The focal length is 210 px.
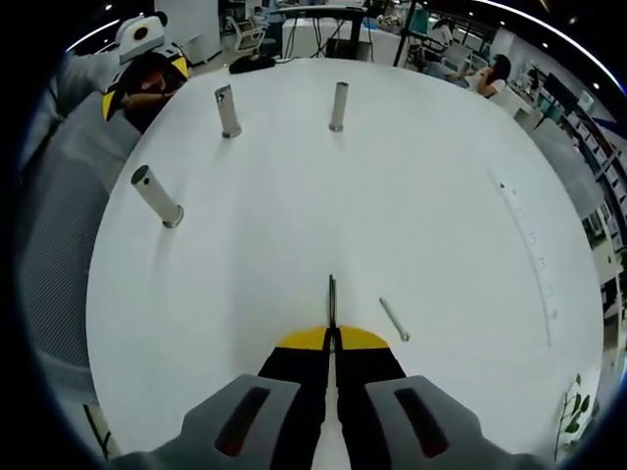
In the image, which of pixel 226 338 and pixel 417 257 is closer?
pixel 226 338

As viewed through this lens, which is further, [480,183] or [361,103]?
[361,103]

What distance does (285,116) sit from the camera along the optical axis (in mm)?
244

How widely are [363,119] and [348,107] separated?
40 mm

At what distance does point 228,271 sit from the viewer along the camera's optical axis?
0.15 metres

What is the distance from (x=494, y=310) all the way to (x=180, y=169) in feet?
1.22

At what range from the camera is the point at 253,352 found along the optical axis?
12.1cm

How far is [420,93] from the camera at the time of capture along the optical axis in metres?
0.35

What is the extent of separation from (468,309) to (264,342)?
0.565ft

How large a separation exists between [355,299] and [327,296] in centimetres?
2.0

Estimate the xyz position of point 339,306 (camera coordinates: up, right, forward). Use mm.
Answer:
(-50, 10, 142)

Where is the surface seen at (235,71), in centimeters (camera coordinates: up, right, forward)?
(38.0, -20.6, 33.0)

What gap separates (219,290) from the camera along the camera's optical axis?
139mm

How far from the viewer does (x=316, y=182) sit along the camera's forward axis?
0.19 meters

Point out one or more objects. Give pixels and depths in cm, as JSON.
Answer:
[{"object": "loose cotter pin", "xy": [394, 319], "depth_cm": 14.0}, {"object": "white workbench", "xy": [421, 175], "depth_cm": 21.1}]

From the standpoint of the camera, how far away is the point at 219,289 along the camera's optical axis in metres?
0.14

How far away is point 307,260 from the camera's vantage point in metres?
0.16

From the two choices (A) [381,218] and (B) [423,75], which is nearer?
(A) [381,218]
